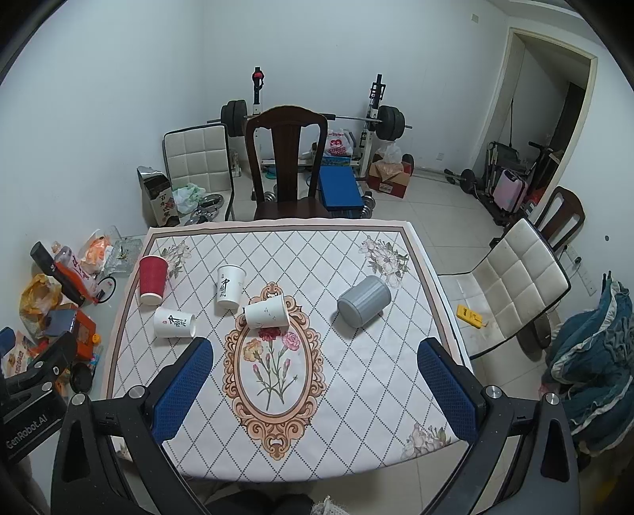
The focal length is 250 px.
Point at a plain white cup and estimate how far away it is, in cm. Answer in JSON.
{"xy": [170, 322], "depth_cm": 45.7}
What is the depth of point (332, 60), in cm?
151.7
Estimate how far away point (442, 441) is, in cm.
37.8
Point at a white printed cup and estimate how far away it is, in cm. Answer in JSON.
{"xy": [232, 276], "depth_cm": 54.1}
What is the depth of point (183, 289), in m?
0.578
